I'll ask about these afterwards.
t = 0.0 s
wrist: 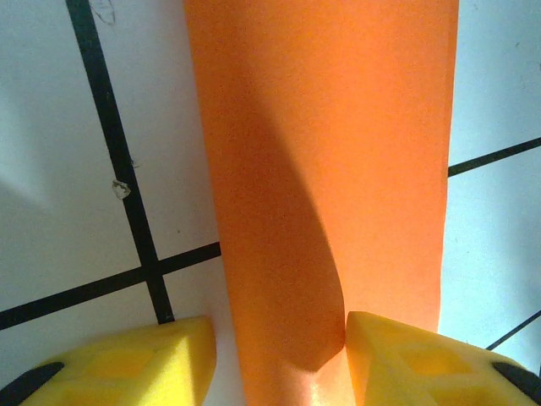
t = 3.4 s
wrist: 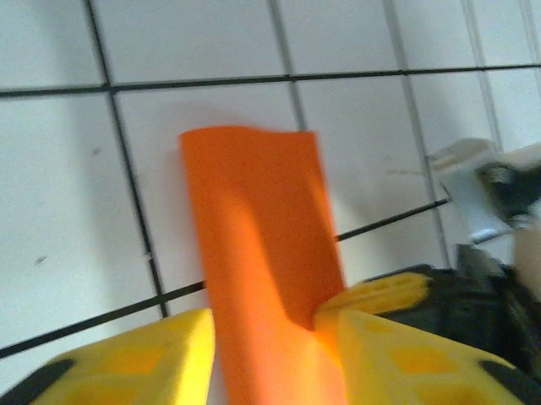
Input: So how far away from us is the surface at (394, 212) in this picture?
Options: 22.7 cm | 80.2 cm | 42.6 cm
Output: 22.7 cm
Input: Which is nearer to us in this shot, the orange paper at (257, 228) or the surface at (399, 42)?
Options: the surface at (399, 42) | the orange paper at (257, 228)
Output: the orange paper at (257, 228)
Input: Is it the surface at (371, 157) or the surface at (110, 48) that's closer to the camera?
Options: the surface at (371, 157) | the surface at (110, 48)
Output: the surface at (110, 48)
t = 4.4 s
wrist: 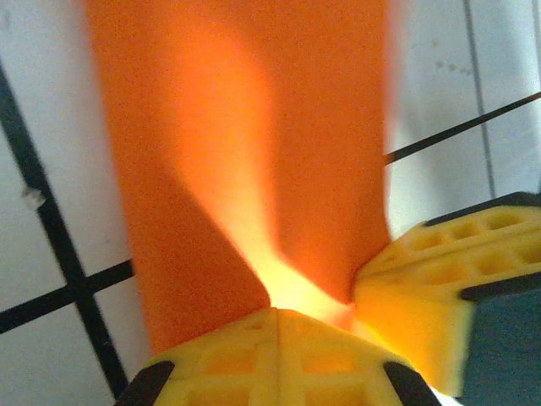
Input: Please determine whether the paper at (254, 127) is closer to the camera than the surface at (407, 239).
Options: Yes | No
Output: Yes
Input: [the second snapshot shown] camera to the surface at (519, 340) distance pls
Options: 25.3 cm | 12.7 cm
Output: 12.7 cm
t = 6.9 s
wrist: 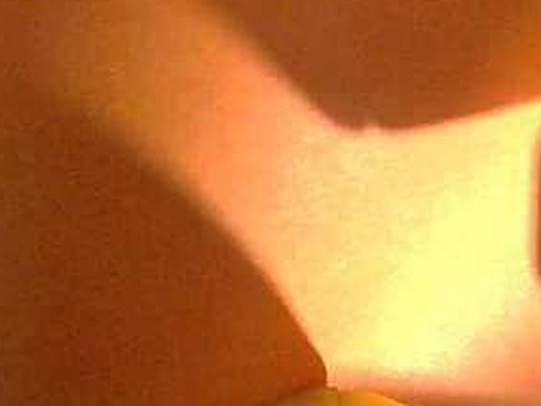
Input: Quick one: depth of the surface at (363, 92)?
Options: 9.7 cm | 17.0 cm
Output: 9.7 cm
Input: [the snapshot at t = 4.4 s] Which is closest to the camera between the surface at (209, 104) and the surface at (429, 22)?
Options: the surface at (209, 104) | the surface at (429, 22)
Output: the surface at (209, 104)
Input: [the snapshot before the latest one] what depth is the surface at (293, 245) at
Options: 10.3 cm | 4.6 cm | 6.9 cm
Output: 10.3 cm
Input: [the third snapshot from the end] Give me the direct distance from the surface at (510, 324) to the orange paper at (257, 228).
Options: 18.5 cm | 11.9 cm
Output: 11.9 cm
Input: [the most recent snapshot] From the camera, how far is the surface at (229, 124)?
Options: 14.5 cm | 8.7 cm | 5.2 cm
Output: 8.7 cm
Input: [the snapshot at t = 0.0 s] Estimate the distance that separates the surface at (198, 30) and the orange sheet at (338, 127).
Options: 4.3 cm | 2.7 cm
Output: 4.3 cm
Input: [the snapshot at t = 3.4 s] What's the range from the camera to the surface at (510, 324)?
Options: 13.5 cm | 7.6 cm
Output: 13.5 cm
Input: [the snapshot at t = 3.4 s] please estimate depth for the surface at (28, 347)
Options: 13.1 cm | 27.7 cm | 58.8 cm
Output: 13.1 cm
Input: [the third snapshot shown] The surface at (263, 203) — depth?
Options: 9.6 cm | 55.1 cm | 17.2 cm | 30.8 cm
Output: 9.6 cm
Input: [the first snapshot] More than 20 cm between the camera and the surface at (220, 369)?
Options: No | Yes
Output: No
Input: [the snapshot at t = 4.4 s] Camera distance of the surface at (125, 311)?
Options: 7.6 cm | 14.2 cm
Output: 7.6 cm
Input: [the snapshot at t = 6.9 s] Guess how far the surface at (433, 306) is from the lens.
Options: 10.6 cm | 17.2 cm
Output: 10.6 cm
